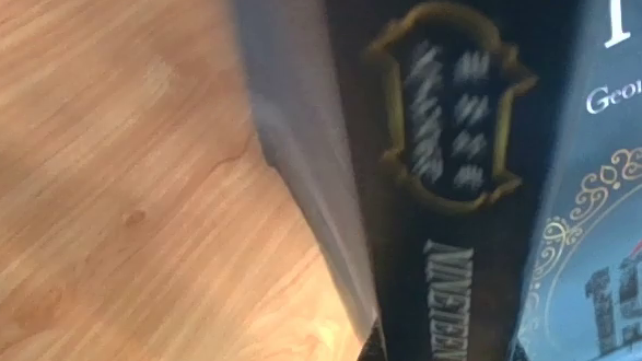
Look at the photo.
<question>Depth estimate for point 504,309, please.
a. 2.7in b. 0.7in c. 1.4in</question>
<answer>a</answer>
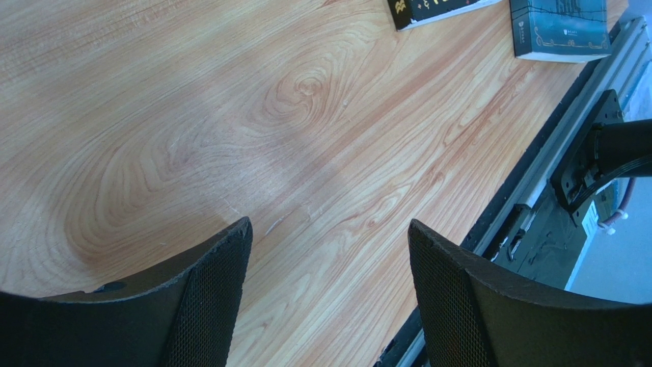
<question>Depth estimate for point 581,238, please.
a. 7.9in b. 14.9in</question>
<answer>b</answer>
